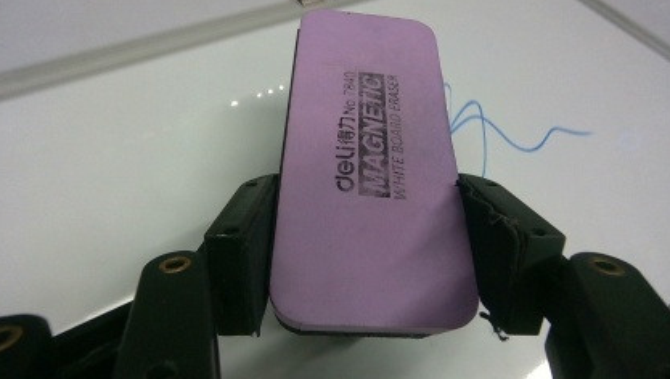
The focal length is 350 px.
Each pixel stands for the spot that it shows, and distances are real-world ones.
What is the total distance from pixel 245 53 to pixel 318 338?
152 millimetres

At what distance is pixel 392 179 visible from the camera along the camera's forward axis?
0.088 metres

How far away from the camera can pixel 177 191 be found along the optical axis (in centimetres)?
14.5

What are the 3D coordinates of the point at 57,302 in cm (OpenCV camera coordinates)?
(-9.5, 3.9, 11.8)

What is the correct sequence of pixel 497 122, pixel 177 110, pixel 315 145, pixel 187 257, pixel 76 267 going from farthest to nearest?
pixel 497 122, pixel 177 110, pixel 76 267, pixel 315 145, pixel 187 257

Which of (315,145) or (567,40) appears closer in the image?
(315,145)

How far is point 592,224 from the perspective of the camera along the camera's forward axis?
0.555 ft

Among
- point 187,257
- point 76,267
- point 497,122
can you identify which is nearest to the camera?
point 187,257

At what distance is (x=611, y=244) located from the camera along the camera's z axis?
6.48 inches

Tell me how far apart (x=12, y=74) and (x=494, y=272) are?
0.218 m

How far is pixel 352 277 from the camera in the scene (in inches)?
3.08

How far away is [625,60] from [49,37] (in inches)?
14.52

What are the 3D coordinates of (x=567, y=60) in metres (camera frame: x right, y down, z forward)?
(0.160, -0.089, 0.238)

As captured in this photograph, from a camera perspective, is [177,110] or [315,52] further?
[177,110]

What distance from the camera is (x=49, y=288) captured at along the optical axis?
0.394ft

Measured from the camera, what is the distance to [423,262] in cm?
8.1

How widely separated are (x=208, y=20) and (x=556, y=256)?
21.1 cm

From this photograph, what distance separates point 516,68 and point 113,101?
233 millimetres

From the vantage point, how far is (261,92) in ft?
0.592

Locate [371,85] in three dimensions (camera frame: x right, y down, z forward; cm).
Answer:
(1.1, -3.0, 10.0)

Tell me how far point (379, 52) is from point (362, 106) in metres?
0.023

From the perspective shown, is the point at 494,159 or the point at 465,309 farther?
the point at 494,159

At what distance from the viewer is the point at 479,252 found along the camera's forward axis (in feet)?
0.264
